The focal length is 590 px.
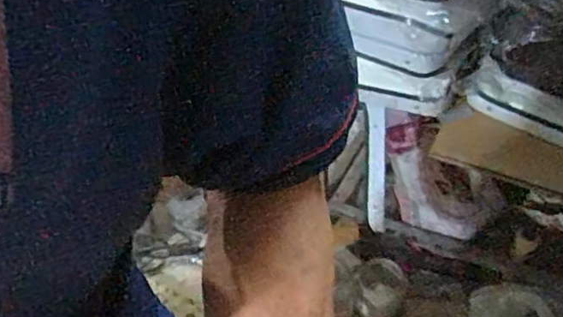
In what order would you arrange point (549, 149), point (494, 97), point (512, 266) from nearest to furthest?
point (549, 149) < point (494, 97) < point (512, 266)

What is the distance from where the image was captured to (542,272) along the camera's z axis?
1.449m

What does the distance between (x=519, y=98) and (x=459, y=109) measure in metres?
0.200

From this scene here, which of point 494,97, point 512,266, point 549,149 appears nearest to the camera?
point 549,149

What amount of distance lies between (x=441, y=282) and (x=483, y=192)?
0.273 metres

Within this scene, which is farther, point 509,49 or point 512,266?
point 512,266

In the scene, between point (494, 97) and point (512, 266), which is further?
point (512, 266)

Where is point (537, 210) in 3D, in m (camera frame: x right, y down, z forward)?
(0.743, 0.148, 1.621)

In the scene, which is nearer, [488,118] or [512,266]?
[488,118]

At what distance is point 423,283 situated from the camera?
5.001 feet

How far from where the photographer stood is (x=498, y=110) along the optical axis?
1.171 meters

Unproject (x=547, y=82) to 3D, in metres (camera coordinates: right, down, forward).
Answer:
(0.484, -0.139, 1.031)

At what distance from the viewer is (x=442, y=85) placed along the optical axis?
1.178 metres

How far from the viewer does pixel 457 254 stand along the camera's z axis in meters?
1.544

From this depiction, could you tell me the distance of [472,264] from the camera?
4.967ft

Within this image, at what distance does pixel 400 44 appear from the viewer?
106.2cm

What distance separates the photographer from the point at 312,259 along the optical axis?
1.041 ft

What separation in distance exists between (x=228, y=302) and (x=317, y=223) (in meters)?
0.065

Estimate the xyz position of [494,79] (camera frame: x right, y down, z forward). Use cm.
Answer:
(42.3, -15.8, 114.0)

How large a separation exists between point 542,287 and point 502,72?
2.106 feet

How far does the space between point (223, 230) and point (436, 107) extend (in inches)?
34.55

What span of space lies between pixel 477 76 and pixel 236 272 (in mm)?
1000

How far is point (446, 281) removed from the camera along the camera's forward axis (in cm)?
152.4
